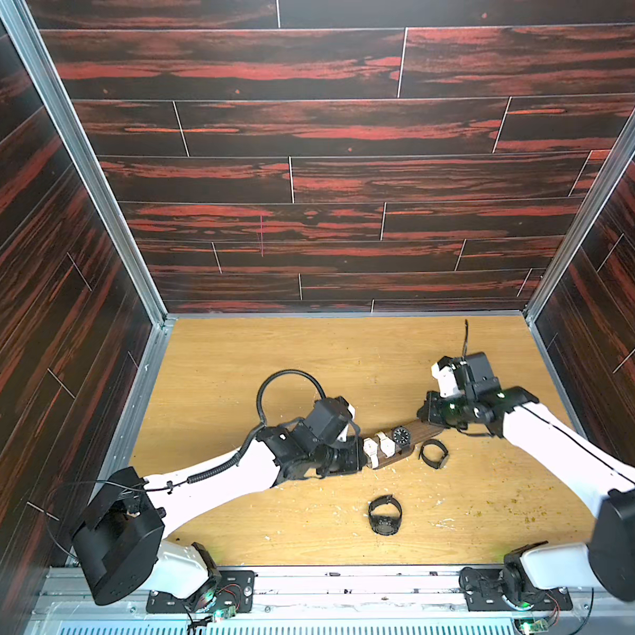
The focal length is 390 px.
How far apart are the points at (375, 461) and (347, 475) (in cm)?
16.0
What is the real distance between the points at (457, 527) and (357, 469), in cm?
31.4
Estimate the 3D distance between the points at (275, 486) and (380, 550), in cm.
36.1
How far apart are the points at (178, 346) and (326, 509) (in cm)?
64.2
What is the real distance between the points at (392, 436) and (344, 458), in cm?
20.1
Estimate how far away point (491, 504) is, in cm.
86.4
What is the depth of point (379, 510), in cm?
85.4
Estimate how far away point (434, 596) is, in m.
0.757
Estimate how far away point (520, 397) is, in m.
0.613
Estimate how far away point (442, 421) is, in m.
0.770
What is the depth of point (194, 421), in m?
0.995
